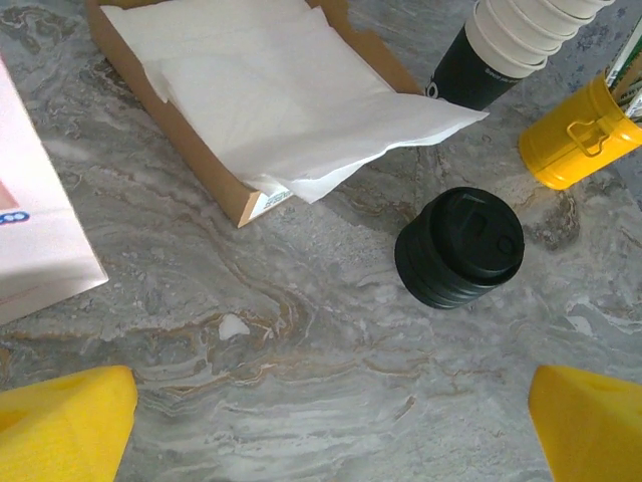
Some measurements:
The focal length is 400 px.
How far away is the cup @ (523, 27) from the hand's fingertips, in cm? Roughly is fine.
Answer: 36 centimeters.
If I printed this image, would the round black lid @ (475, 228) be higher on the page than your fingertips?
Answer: Yes.
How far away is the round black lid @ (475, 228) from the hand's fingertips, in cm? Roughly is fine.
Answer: 26 centimeters.
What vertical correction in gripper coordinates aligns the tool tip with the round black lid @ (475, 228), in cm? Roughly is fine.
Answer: Down 6 centimeters.
